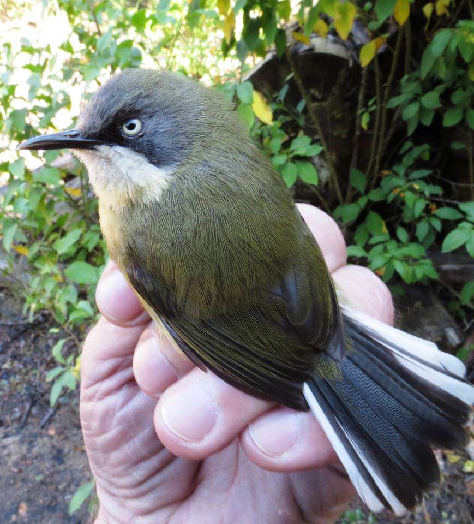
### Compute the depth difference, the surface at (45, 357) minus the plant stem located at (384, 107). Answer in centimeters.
12.2

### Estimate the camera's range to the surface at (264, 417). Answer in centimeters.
45.5

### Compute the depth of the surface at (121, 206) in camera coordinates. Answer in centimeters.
47.5

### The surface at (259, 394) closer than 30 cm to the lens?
No

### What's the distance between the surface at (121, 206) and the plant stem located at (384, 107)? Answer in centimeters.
40.6

